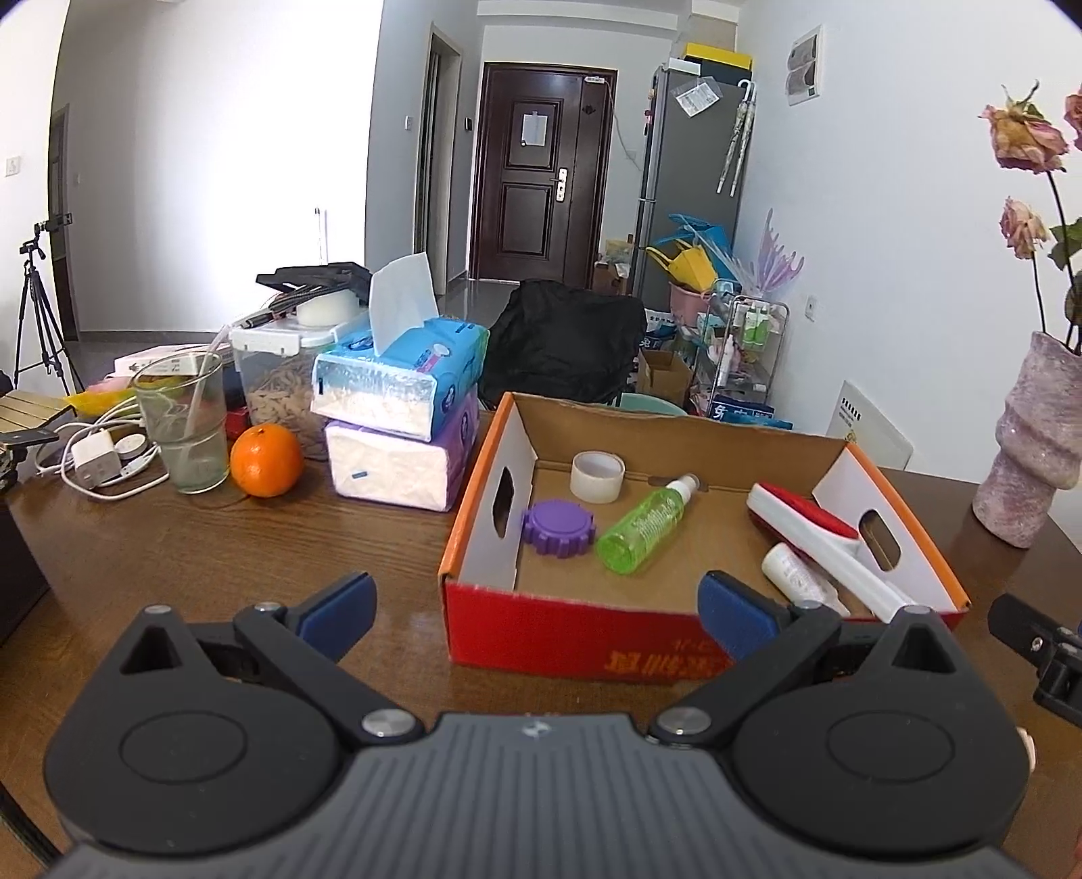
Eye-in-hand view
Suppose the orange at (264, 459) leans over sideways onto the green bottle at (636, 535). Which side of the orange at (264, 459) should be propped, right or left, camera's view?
right
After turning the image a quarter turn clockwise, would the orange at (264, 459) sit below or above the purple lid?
above
